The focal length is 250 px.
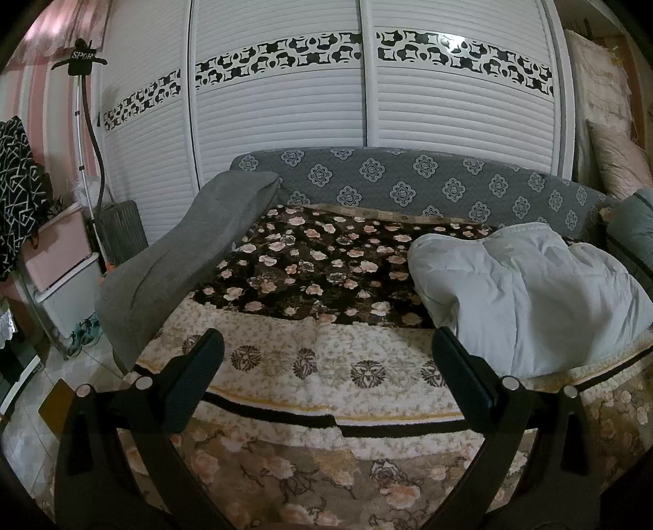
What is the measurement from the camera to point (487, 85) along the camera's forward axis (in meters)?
0.574

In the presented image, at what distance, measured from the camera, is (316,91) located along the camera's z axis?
702mm

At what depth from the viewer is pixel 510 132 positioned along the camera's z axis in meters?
0.636

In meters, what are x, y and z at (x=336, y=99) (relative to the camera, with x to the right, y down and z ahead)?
(0.032, -0.535, 0.706)

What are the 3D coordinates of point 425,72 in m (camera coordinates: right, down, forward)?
(0.316, -0.608, 0.594)

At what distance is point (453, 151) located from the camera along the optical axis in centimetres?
71.9

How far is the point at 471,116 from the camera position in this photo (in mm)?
642

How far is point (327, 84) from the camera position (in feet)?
2.242

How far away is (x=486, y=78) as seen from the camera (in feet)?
1.834

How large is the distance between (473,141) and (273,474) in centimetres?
97.4

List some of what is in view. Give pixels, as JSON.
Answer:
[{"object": "white slatted wardrobe", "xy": [367, 122]}, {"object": "grey cloth", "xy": [179, 261]}, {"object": "bed", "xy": [327, 367]}, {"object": "floral blanket", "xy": [318, 265]}]

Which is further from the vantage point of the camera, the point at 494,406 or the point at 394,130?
the point at 394,130

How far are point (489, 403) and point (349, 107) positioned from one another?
0.855 meters

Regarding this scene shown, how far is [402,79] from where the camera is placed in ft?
2.038

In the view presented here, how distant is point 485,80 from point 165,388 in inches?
40.23

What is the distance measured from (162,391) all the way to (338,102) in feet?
2.840
